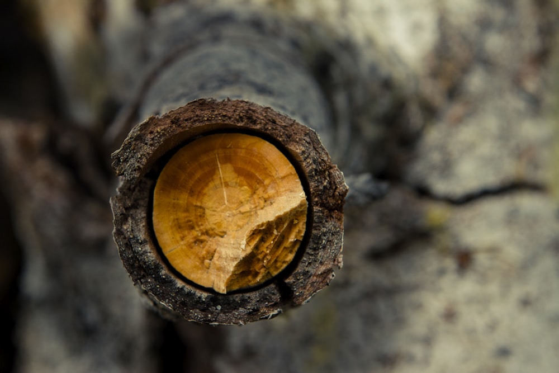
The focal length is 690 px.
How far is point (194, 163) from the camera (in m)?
0.105
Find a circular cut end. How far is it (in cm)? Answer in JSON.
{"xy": [229, 211], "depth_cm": 10.5}
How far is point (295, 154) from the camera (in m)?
0.104
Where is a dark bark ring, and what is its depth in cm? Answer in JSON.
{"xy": [141, 231], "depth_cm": 10.3}
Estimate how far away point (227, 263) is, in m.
0.103
